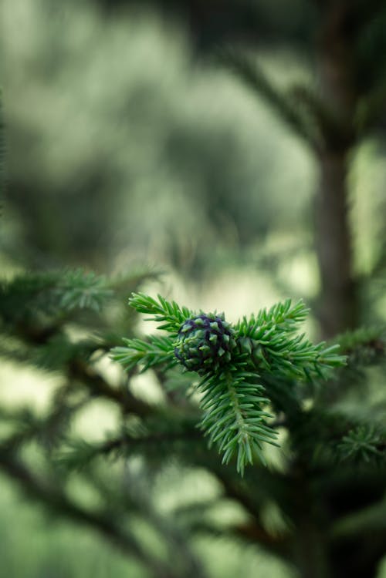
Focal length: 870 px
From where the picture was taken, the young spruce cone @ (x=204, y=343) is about 0.372 m away.
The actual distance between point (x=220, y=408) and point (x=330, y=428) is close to 0.112 m.
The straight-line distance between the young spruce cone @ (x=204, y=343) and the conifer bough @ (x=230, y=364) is 0.025 m.
